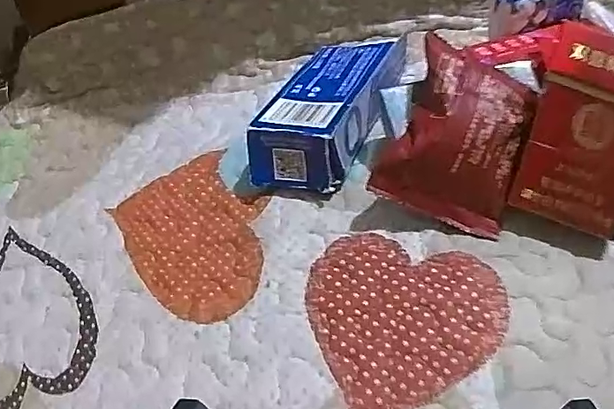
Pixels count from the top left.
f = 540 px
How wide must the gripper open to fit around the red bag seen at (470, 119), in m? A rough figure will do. roughly 0.05 meters
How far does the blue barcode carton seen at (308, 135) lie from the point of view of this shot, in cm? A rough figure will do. Roughly 26 centimeters.
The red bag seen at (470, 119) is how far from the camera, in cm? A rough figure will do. The camera is 23 centimeters from the red bag seen at (470, 119).
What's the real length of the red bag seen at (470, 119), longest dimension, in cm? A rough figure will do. About 8 centimeters, I think.
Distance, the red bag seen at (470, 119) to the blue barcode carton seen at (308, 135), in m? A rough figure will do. That's roughly 0.08 meters.
